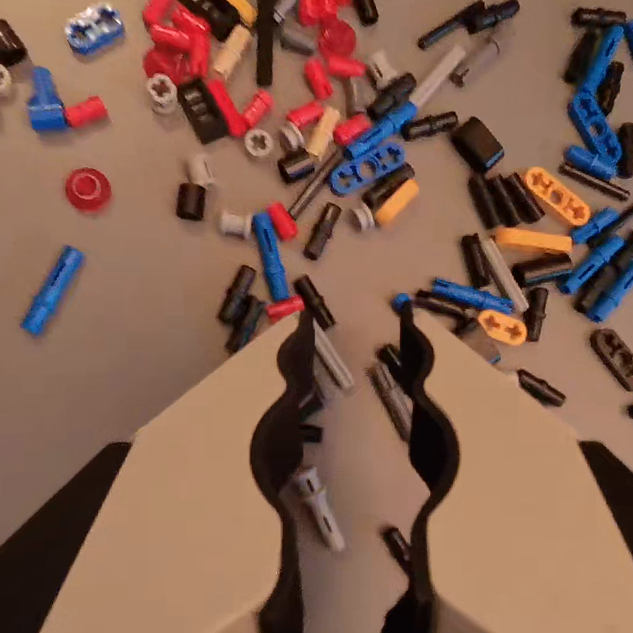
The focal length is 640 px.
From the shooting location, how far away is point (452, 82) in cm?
19.5

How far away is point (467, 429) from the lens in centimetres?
9.4

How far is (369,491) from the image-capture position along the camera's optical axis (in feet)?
0.580

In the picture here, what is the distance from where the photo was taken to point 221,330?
0.177m

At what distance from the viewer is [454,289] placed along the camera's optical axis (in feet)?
0.596

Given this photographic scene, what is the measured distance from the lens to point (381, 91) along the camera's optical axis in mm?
188

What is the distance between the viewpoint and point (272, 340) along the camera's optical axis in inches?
4.67

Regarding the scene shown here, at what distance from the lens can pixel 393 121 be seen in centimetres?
18.5

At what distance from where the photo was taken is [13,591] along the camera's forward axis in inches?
2.80

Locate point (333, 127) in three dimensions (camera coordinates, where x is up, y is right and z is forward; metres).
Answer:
(0.051, 0.006, 0.183)

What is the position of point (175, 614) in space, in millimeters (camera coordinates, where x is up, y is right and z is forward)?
(-33, -15, 67)
